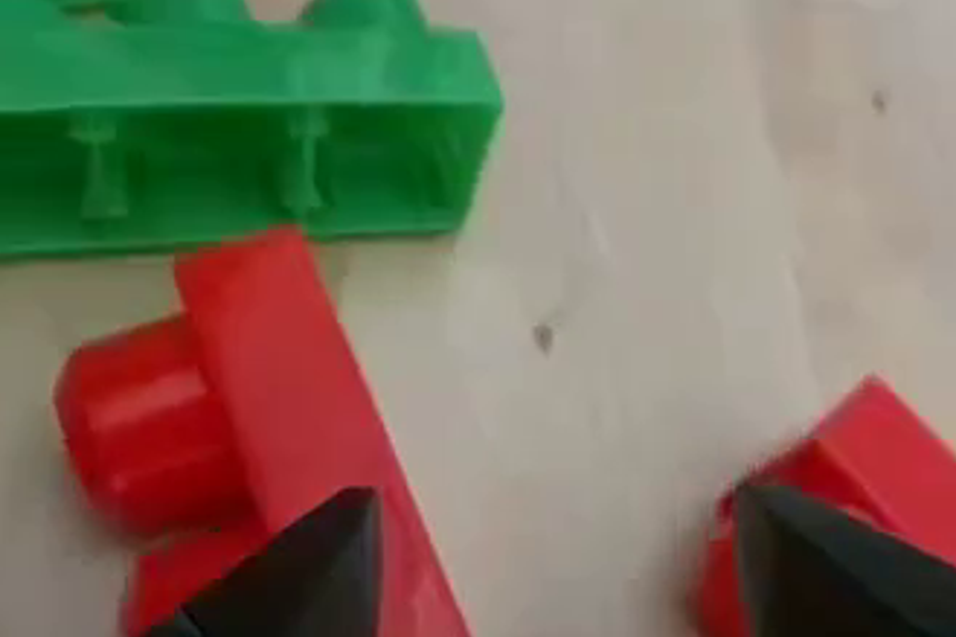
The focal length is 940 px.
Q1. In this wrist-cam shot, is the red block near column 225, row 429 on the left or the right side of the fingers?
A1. left

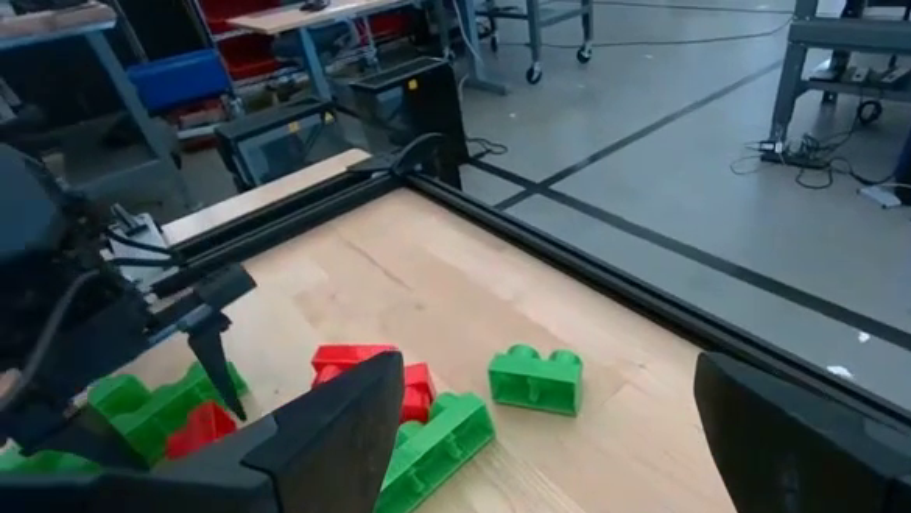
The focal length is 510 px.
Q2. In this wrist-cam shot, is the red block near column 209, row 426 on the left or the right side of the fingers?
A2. left

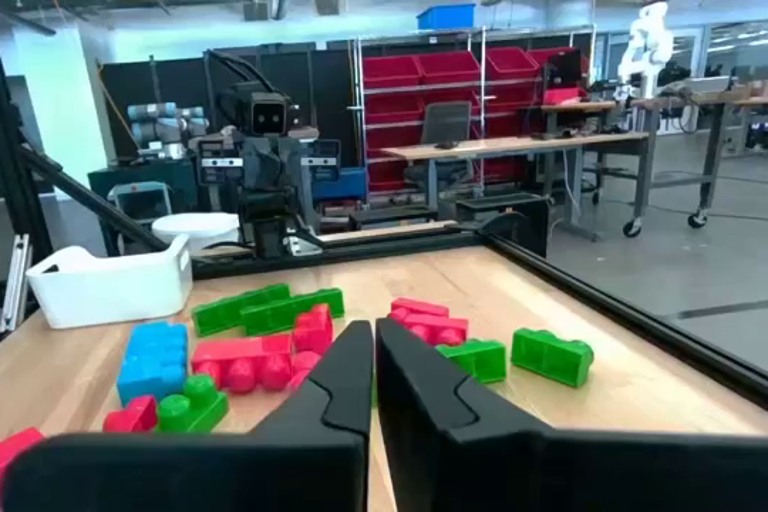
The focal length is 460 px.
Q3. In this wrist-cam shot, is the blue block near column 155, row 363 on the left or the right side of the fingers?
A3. left

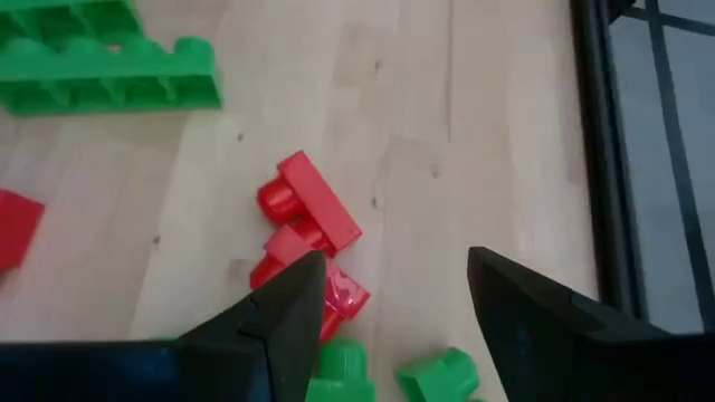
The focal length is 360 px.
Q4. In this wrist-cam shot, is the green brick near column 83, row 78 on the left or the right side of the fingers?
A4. left

